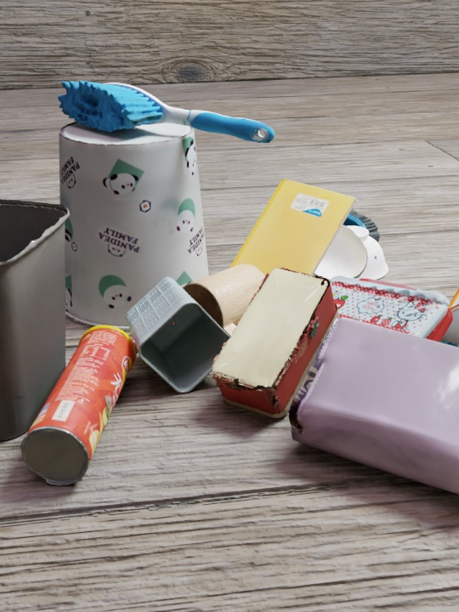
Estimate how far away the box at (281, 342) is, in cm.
89.3
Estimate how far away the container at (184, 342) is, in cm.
94.3
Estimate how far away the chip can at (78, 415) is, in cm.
84.4
